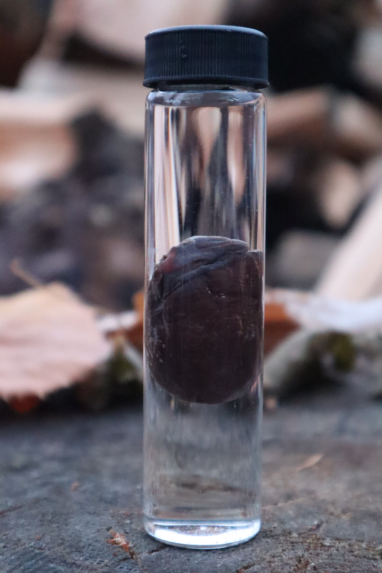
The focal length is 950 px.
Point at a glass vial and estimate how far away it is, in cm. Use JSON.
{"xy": [204, 283], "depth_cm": 18.0}
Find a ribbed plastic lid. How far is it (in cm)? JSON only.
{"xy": [206, 55], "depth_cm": 17.3}
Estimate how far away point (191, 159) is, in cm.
18.6
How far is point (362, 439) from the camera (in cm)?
23.3
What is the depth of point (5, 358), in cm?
23.2
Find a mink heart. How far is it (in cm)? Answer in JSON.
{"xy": [206, 319], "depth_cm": 17.9}
